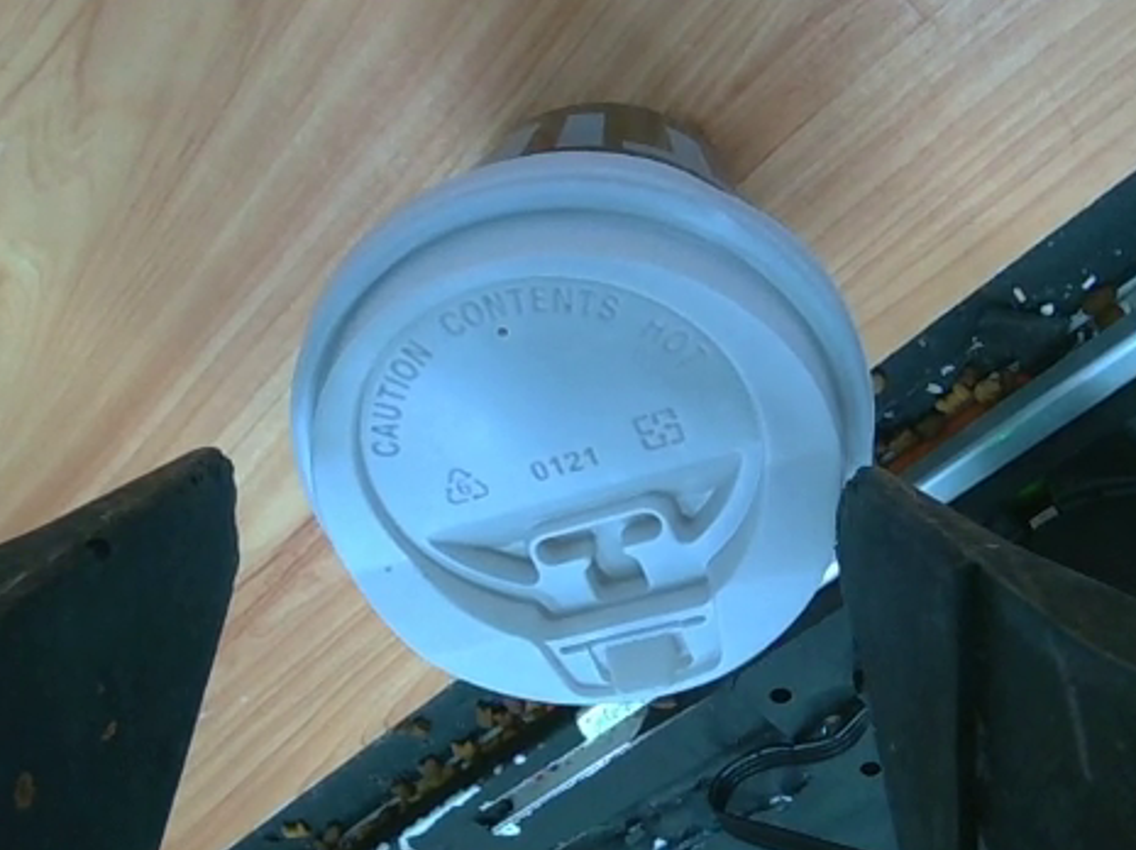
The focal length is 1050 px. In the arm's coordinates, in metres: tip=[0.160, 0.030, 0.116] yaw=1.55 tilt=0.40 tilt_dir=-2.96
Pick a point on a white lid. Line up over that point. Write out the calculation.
White lid: at (582, 392)
Going straight down, the gripper lands at: (537, 460)
Gap right in the image ≈ 0.007 m
Gap up in the image ≈ 0.012 m
Image right, in the arm's axes = (cos(yaw), sin(yaw)) = (cos(1.55), sin(1.55)) = (0.021, 1.000)
Image up, in the arm's axes = (-sin(yaw), cos(yaw)) = (-1.000, 0.021)
Move = gap right × image right + gap up × image up = 0.007 × (0.021, 1.000) + 0.012 × (-1.000, 0.021) = (-0.012, 0.007) m
Goal = tip + move = (0.160, 0.030) + (-0.012, 0.007) = (0.148, 0.037) m
Length of the move = √((-0.012)² + 0.007²) = 0.014 m
Already lined up (within 0.02 m)? 0.014 < 0.02, so yes
